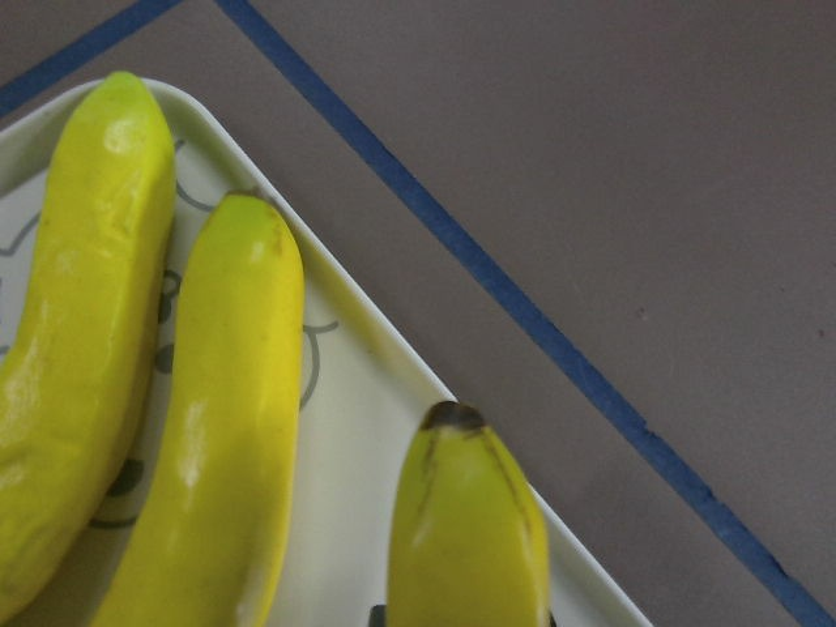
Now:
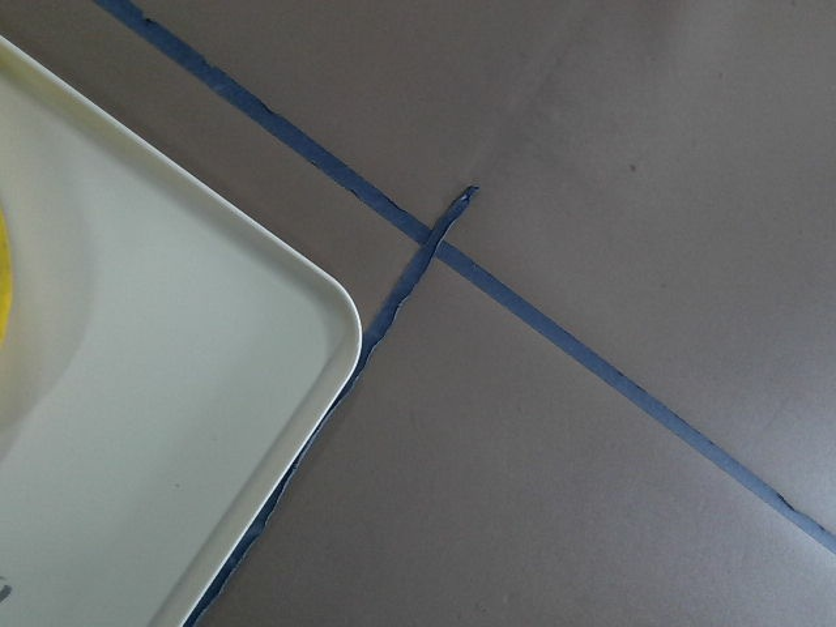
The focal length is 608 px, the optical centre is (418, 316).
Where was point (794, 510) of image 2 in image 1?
out of view
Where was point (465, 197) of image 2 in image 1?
out of view
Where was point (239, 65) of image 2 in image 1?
[755, 507]
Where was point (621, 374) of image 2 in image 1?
out of view
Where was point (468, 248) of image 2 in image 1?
out of view
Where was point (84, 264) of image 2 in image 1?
out of view
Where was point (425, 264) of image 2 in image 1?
out of view
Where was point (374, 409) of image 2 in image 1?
out of view
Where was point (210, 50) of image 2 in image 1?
[722, 483]
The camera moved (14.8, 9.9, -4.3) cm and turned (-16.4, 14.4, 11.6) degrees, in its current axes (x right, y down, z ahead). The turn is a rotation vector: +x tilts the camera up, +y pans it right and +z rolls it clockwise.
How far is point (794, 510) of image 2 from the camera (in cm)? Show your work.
Match in image 1: out of view, so can't triangulate
Depth ≈ 40.2 cm
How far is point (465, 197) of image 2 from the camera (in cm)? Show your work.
Match in image 1: out of view, so can't triangulate
Depth ≈ 32.2 cm
